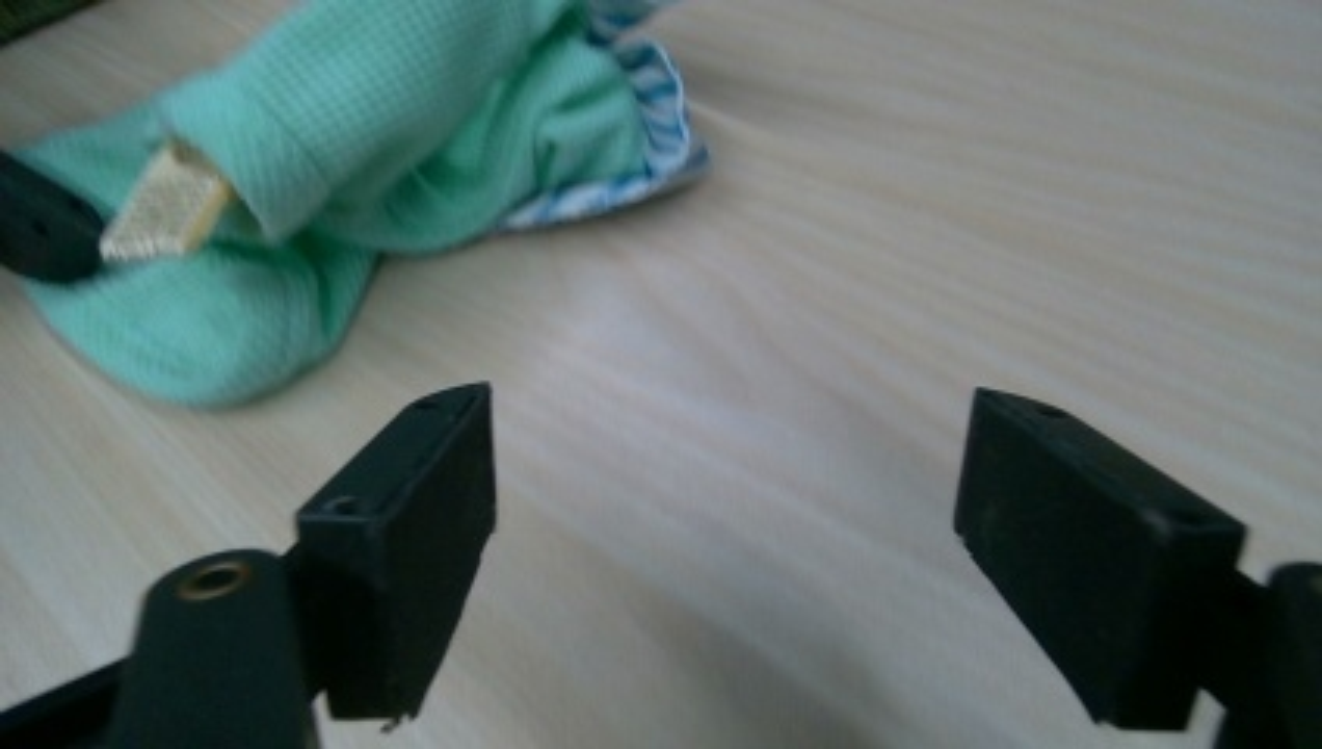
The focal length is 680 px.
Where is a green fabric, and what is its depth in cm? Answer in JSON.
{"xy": [391, 120], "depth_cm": 16.1}
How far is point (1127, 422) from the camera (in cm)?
15.5
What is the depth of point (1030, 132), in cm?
21.0
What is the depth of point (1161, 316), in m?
0.17
